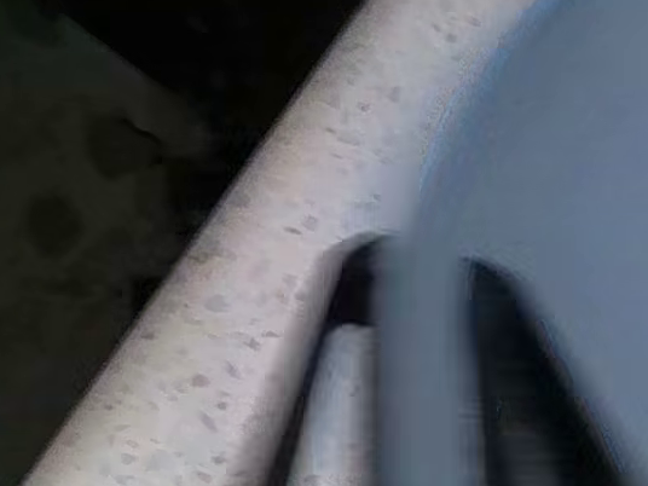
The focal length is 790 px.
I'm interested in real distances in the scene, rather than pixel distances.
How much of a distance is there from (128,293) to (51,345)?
2.0cm

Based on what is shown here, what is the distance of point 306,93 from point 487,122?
0.039m

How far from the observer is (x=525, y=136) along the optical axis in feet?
0.541

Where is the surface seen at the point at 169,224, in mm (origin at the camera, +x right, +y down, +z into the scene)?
(-33, -4, 169)

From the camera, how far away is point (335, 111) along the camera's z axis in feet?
0.566

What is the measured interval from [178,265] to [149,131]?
0.029 m

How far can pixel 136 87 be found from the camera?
0.545 feet

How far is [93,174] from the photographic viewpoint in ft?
0.545

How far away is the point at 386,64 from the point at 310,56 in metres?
0.017

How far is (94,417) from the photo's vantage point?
171mm

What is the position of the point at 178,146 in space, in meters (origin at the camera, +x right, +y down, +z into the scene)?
(-0.031, -0.020, 0.168)

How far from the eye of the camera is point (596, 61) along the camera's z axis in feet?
0.544

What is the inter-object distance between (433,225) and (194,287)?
2.09 inches

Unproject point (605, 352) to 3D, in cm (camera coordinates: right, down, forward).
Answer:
(6.2, 2.4, 16.9)

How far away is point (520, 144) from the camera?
0.540 ft

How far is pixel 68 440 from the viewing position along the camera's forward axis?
0.560 ft

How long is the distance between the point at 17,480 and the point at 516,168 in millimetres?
125

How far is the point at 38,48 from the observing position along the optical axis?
16.3 centimetres
